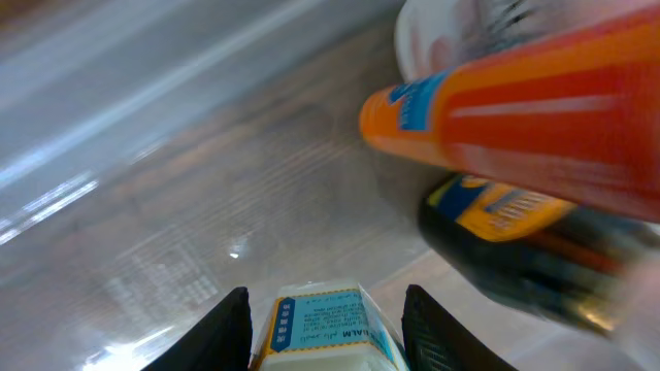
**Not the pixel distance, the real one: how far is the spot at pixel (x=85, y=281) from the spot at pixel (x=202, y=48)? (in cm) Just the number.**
12.3

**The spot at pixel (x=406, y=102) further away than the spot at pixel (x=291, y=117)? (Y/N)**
N.

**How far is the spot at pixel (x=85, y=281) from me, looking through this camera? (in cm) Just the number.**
15.8

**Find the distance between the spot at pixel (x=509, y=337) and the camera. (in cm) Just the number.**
19.7

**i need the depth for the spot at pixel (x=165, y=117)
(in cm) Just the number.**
15.1

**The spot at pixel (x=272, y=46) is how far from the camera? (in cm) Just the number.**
15.2

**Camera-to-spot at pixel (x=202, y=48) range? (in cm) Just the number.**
14.8

